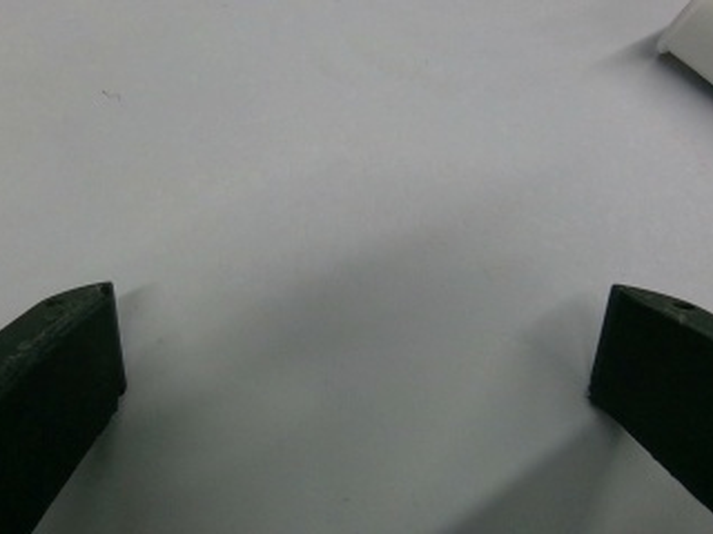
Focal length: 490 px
Which is nearest the camera out of point <197, 61> and point <76, 261>?
Point <76, 261>
Would you say point <453, 321> sits under 0.084 meters away from the camera?
No
does the camera sit more than 0.07 meters from point <108, 263>
Yes
From where the camera is, is point <420, 432> the more distant one compared to point <313, 161>?
No
